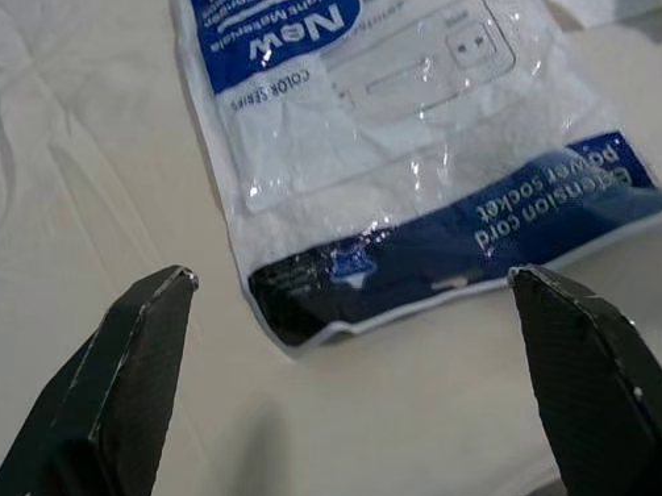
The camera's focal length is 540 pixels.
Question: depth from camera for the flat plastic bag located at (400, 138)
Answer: approximately 25.5cm

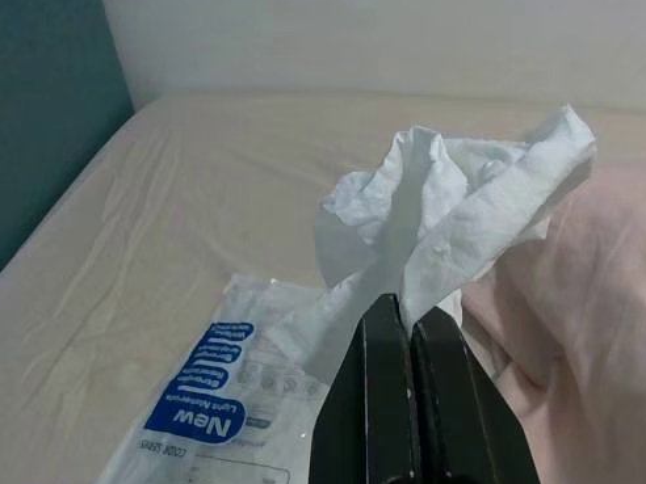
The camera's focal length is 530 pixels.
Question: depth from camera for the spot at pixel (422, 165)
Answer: approximately 12.3cm

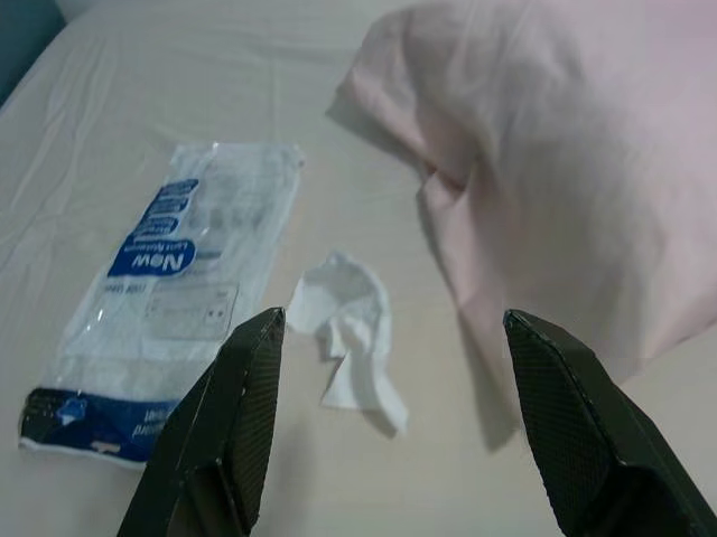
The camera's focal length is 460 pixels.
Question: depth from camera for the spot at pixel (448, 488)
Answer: approximately 29.4cm

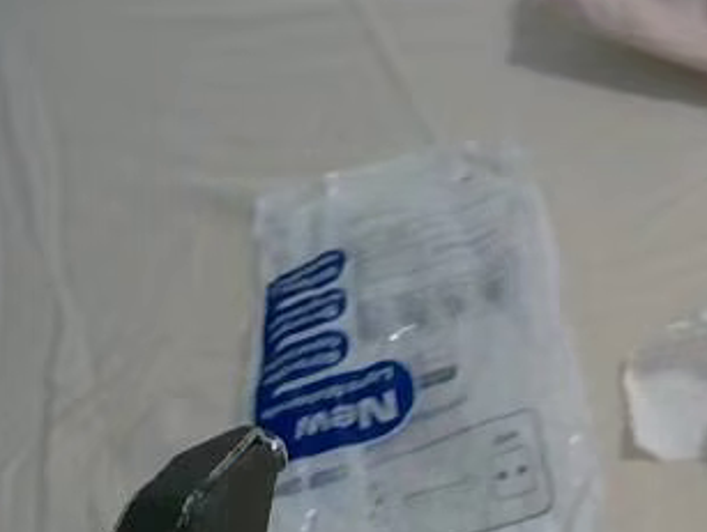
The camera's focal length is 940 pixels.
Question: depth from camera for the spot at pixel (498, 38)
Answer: approximately 60.2cm

